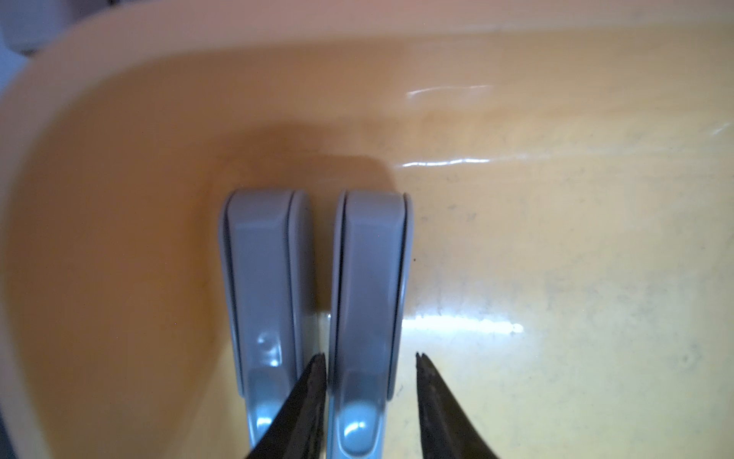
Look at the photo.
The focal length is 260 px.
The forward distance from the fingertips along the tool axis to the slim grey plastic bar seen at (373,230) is 1.5 cm.
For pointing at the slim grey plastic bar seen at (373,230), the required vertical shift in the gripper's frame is up.
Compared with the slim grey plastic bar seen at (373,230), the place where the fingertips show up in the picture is lower.
